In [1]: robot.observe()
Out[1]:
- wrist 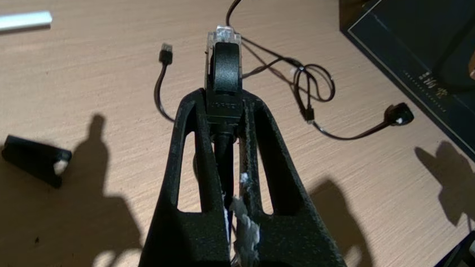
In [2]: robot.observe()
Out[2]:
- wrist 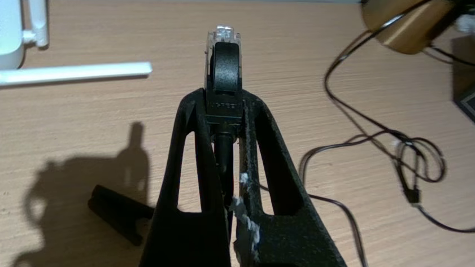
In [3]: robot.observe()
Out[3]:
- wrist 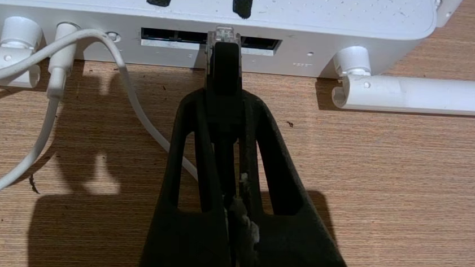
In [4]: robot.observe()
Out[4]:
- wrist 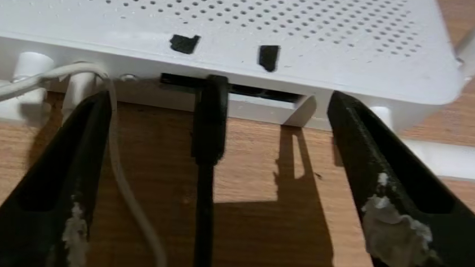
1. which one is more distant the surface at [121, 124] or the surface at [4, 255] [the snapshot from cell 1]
the surface at [121, 124]
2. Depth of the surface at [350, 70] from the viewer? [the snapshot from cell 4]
roughly 145 mm
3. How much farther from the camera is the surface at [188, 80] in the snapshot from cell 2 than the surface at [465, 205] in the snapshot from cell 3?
271 mm
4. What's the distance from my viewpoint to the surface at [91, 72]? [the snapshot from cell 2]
roughly 370 mm
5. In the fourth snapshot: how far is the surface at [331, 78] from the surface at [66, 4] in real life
roughly 100 mm
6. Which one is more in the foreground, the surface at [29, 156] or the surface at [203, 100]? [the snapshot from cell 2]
the surface at [203, 100]
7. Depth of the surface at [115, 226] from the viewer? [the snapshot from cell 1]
roughly 348 mm
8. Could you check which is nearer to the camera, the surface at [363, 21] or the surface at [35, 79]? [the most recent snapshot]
the surface at [35, 79]
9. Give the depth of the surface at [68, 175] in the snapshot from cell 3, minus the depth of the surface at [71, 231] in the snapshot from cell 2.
-184 mm
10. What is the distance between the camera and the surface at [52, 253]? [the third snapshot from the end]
roughly 303 mm
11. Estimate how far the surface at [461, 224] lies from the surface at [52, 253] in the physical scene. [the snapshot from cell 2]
roughly 462 mm
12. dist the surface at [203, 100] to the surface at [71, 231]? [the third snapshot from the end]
roughly 264 mm
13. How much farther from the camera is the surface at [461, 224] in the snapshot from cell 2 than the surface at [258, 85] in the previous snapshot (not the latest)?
315 mm
